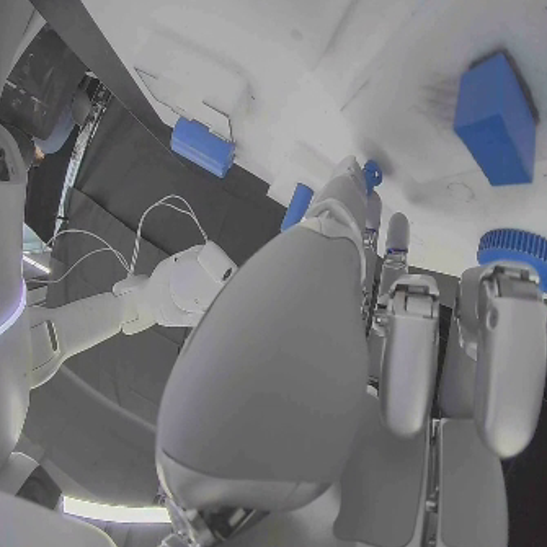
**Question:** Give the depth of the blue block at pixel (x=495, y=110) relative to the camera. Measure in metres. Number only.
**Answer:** 0.024

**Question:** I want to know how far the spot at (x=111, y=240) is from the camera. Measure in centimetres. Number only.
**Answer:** 105.0

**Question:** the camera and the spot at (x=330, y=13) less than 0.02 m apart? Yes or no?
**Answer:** no

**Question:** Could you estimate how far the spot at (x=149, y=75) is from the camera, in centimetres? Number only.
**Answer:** 10.0

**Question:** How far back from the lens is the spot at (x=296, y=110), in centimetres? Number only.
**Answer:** 10.8

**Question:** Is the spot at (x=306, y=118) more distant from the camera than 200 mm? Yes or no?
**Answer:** no

